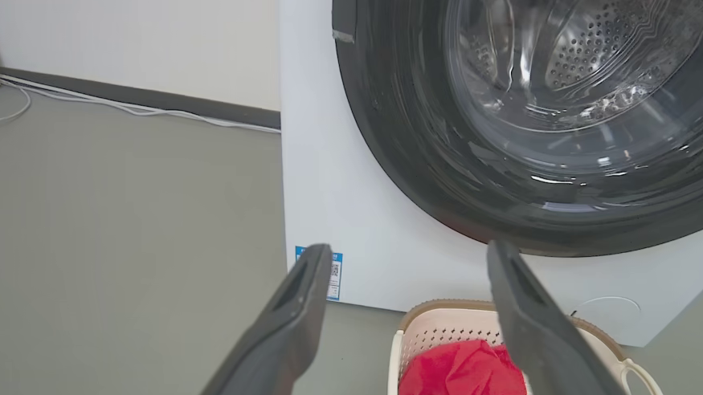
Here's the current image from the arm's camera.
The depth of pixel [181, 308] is 63 centimeters.
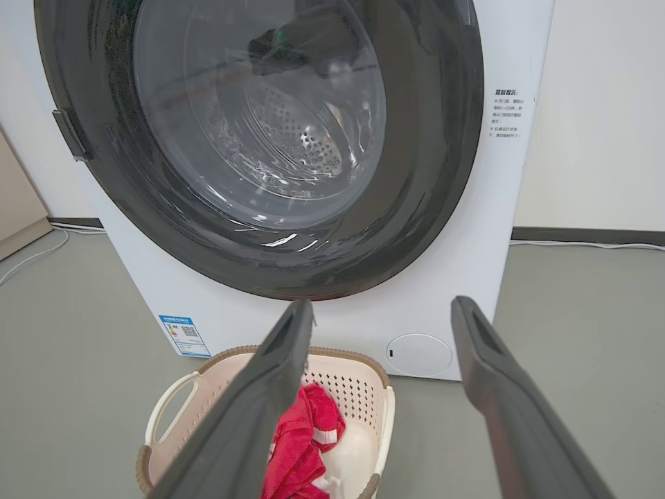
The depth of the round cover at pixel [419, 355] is 56 centimeters.
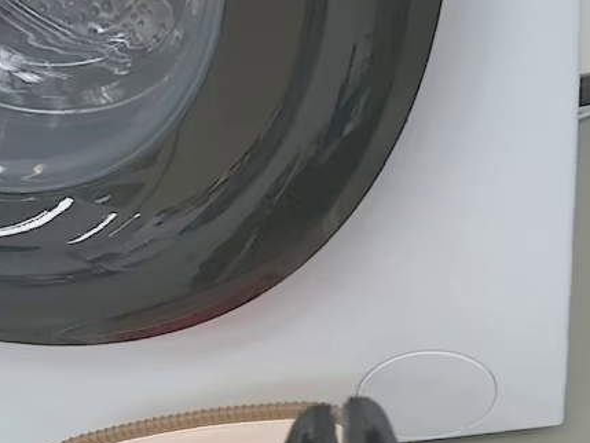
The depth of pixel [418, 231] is 46 centimeters.
